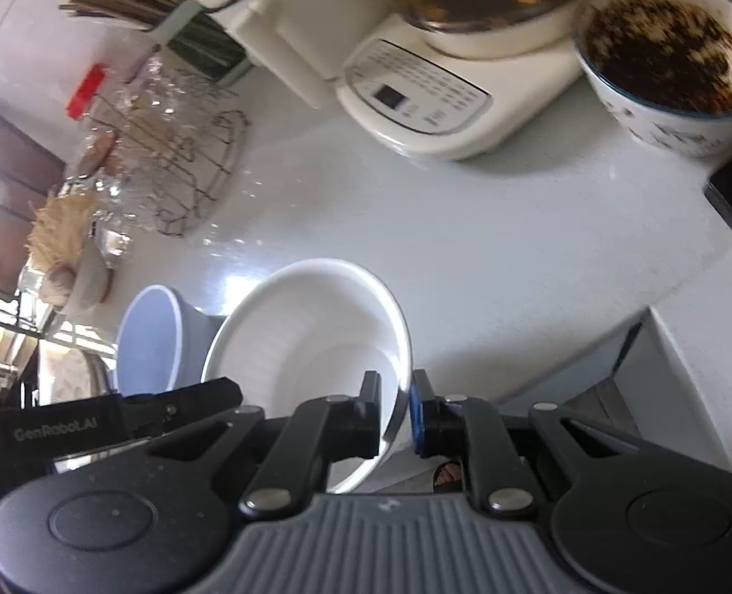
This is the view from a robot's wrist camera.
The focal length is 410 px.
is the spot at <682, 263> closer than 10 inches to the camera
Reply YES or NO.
YES
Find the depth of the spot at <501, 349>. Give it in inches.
That's 8.5 inches.
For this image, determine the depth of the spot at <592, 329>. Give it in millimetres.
Somewhere near 192 millimetres.
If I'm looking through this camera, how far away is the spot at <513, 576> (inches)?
It's about 1.6 inches away.
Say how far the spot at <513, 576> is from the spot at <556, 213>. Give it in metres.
Straight line: 0.218 metres.
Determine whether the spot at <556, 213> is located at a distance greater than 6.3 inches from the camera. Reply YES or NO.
YES
